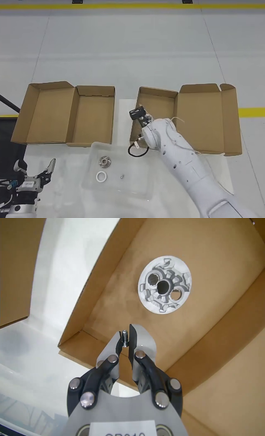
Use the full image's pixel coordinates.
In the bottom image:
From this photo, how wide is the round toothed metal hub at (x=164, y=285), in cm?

5.8 cm

